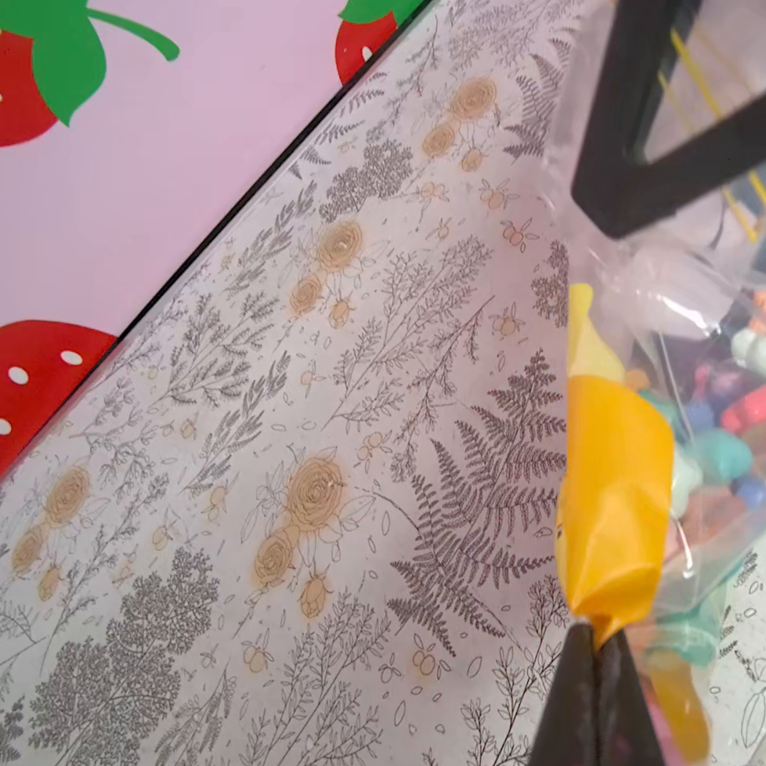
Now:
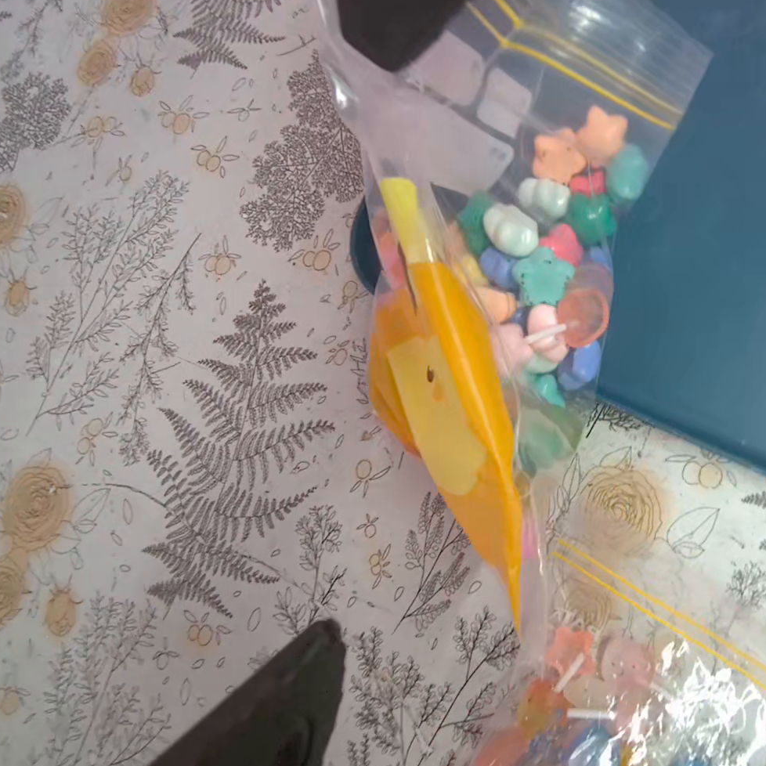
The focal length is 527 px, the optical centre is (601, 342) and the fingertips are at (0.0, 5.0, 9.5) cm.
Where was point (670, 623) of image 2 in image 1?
out of view
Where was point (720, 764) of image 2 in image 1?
out of view
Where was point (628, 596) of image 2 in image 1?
out of view
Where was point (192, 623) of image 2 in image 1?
[419, 649]
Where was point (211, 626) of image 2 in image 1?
[435, 658]
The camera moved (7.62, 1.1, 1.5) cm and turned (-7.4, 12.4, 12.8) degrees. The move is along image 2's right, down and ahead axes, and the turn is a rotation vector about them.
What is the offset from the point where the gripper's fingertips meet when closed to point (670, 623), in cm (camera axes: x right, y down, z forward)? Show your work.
Same point in image 1: out of view, so can't triangulate
Depth by eye ≈ 22.3 cm
Right of the camera ≈ 2.9 cm
Down from the camera ≈ 11.1 cm
From the fingertips = (right, down, depth) - fingertips = (2.9, 11.1, 22.3) - (0.0, 5.0, 9.5) = (2.9, 6.1, 12.8) cm
Between the fingers? no
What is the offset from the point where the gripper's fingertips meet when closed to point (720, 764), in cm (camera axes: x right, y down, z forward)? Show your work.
Same point in image 1: out of view, so can't triangulate
Depth by eye ≈ 20.6 cm
Right of the camera ≈ 4.7 cm
Down from the camera ≈ 15.4 cm
From the fingertips = (right, down, depth) - fingertips = (4.7, 15.4, 20.6) - (0.0, 5.0, 9.5) = (4.7, 10.4, 11.1) cm
Between the fingers? no
